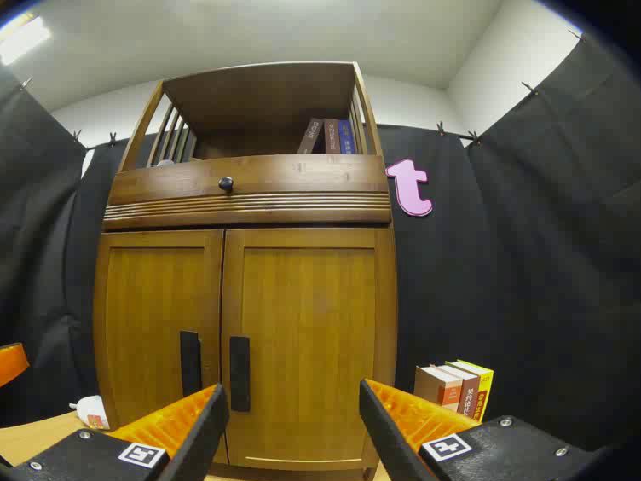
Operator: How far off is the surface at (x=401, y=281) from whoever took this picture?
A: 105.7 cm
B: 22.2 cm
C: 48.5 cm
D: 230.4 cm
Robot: A
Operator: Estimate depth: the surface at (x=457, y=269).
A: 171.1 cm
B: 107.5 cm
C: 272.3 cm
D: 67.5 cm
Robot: B
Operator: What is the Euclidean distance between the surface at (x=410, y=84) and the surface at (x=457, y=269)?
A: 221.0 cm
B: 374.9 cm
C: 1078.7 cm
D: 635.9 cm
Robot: A
